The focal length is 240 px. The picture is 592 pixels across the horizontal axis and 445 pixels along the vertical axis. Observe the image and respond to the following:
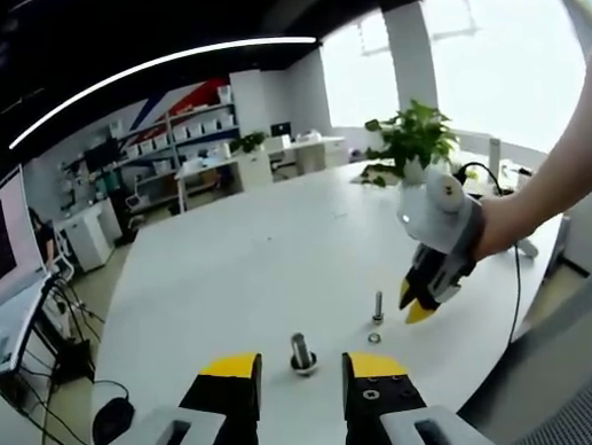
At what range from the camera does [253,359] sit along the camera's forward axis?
0.09 meters

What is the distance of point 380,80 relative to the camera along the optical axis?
9.927 ft

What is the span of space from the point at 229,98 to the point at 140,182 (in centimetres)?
280.7

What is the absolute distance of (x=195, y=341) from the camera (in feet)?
1.17

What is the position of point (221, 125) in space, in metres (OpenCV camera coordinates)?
(-1.741, -2.313, 5.238)

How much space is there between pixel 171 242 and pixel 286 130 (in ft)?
11.82

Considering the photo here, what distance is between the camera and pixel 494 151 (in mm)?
835

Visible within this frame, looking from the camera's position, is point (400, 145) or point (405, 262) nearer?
point (405, 262)

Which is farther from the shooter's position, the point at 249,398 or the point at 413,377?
the point at 413,377

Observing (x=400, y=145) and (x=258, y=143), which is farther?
(x=258, y=143)

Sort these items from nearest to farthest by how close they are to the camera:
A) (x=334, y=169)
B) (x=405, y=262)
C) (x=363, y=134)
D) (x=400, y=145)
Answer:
(x=405, y=262) < (x=400, y=145) < (x=334, y=169) < (x=363, y=134)

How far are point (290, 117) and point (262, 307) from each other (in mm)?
6181

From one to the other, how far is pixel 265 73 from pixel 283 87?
1.993 feet

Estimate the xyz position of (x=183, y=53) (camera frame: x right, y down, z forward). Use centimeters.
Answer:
(-206.3, -321.2, 335.9)

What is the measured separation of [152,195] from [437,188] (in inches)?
225.78

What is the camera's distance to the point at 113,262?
277.7 cm

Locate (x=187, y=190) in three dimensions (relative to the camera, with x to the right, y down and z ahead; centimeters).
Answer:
(-227.1, -69.7, 471.2)

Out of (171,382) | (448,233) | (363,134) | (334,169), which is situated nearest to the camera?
(448,233)

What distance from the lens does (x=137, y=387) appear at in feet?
0.86

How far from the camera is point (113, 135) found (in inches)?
167.05

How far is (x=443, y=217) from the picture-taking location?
0.20 m

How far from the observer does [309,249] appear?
0.58 m

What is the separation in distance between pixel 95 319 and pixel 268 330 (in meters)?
2.41
